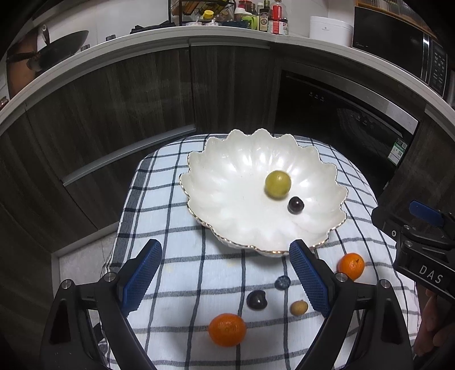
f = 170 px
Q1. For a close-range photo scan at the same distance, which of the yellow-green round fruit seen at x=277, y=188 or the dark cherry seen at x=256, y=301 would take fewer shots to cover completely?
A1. the dark cherry

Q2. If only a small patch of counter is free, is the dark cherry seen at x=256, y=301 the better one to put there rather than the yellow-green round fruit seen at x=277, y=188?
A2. yes

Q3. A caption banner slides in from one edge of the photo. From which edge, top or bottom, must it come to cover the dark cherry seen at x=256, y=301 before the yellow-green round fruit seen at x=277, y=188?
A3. bottom

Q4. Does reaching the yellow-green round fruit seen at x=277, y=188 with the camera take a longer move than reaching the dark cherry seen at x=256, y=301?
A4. yes

